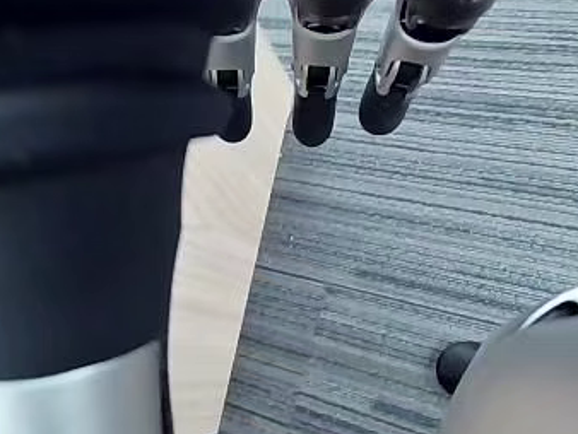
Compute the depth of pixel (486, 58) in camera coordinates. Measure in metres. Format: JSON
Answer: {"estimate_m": 0.671}
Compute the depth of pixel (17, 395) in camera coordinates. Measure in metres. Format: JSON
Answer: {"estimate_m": 0.056}
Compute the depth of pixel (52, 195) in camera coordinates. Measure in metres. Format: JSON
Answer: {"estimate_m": 0.054}
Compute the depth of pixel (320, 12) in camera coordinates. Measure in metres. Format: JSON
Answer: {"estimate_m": 0.129}
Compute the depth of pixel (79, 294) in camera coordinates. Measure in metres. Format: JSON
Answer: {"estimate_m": 0.057}
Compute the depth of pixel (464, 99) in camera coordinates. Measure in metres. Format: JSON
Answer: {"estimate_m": 0.666}
